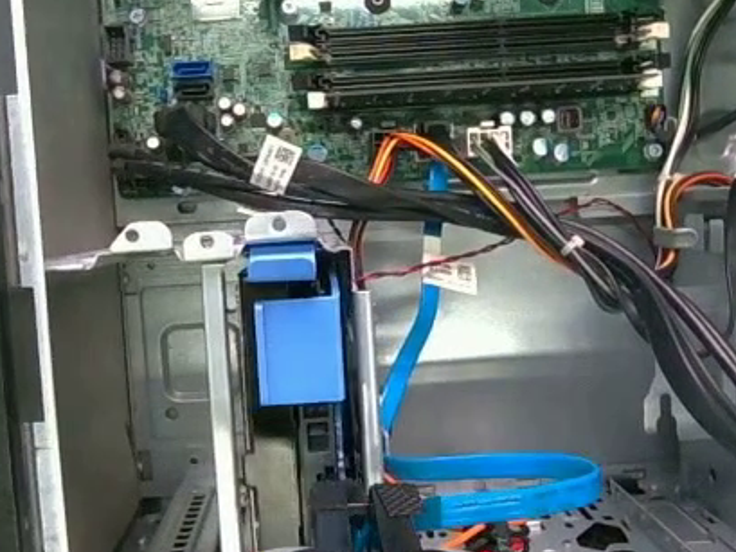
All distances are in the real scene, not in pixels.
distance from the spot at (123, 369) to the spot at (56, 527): 154 millimeters
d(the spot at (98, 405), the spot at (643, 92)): 264 millimeters
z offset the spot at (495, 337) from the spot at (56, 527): 178 millimeters
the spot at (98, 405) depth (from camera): 267 millimeters
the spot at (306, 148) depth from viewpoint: 309 millimeters
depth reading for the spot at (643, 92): 320 millimeters
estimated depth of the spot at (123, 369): 314 millimeters
